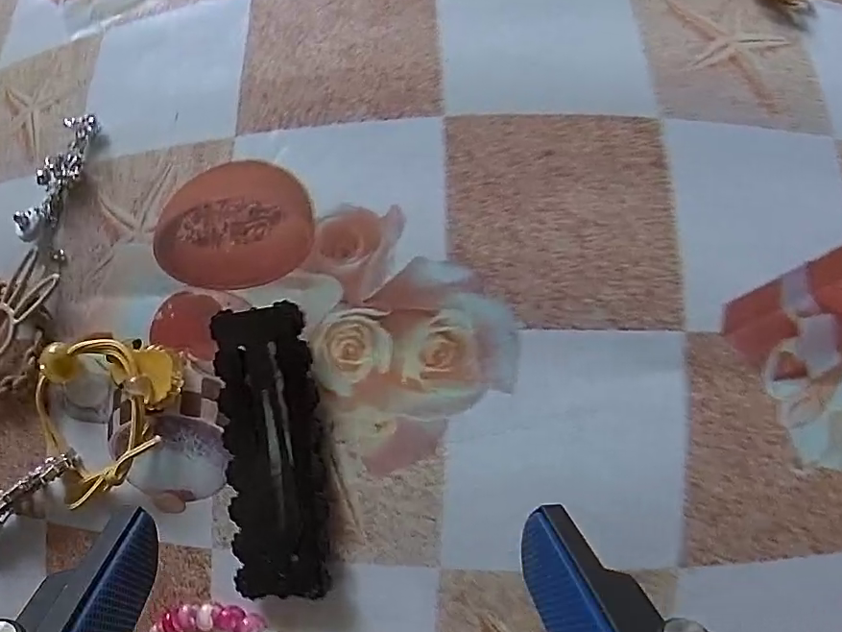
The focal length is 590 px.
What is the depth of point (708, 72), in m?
0.144
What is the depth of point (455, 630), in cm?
14.9
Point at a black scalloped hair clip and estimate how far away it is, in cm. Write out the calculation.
Pixel: (270, 416)
Edge pixels: (260, 308), (288, 595)
Span in pixels = sqrt((288 - 260)^2 + (595 - 308)^2) = 288 px
Real span: about 8.0 cm
Distance from the camera = focal length * real span / span in pixels = 590 * 8.0 / 288 = 16.4 cm
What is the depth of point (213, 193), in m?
0.180
